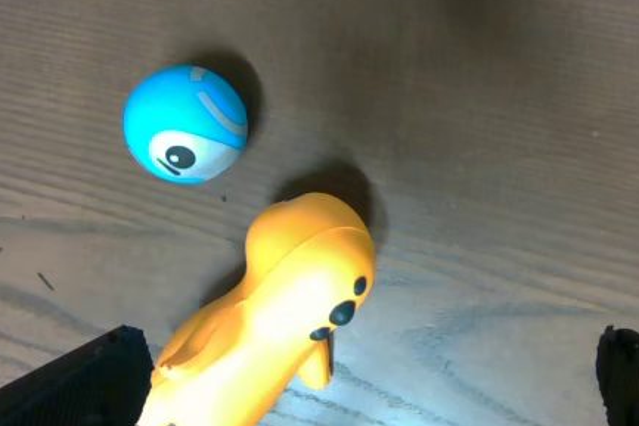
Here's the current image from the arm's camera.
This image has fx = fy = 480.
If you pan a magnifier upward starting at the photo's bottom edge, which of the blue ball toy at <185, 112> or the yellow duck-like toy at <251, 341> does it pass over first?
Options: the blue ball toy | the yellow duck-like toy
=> the yellow duck-like toy
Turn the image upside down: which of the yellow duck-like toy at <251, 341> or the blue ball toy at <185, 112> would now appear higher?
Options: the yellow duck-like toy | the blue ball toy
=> the yellow duck-like toy
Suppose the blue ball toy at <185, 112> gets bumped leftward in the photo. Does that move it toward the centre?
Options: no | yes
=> no
